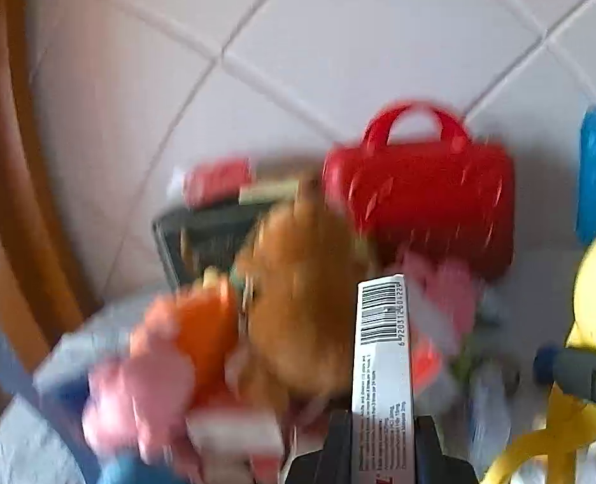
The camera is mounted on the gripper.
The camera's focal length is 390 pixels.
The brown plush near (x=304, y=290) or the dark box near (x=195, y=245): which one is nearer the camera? The brown plush
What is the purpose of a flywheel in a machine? A flywheel stores rotational energy and helps to keep a machine's speed steady.
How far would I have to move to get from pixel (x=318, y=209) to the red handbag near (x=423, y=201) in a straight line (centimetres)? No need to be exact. 24cm
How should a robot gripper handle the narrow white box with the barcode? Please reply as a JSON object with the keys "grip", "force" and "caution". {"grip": "hold it by two opposite long sides", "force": "light", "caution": "avoid crushing or bending the box"}
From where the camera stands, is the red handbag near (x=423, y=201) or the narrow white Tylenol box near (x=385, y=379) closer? The narrow white Tylenol box
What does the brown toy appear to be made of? It appears to be made of soft plush fabric.
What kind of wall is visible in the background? A light-coloured tiled wall
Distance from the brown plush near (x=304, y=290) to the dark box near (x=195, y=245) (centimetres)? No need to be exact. 33cm
